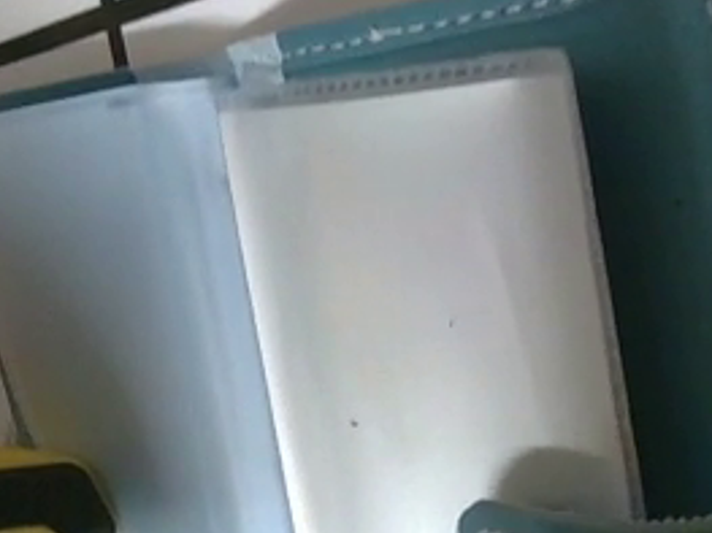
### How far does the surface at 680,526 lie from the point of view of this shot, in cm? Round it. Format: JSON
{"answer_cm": 9}

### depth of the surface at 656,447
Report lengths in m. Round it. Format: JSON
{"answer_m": 0.10}

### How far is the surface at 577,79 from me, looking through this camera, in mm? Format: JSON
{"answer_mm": 94}

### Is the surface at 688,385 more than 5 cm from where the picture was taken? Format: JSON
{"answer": true}

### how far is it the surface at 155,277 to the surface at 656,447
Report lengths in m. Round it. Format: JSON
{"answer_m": 0.08}

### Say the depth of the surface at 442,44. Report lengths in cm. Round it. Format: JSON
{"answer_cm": 11}

